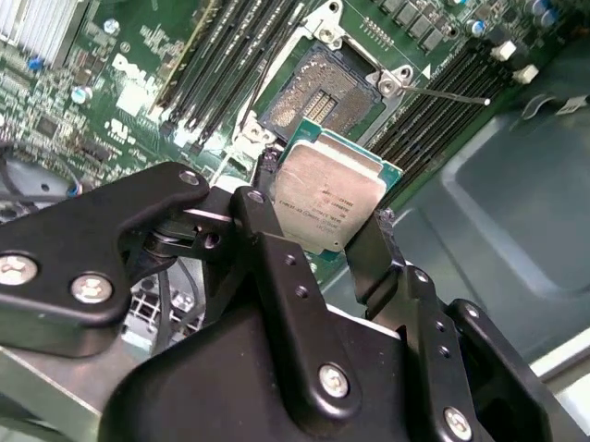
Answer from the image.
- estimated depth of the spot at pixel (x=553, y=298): 14.1 centimetres
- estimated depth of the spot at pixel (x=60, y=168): 24.4 centimetres
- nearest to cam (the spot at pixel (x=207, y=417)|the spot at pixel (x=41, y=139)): the spot at pixel (x=207, y=417)
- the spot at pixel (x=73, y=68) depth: 21.2 centimetres
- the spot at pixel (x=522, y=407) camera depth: 9.0 centimetres
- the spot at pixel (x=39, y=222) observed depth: 6.8 centimetres
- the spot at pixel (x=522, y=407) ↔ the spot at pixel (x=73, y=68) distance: 26.1 centimetres
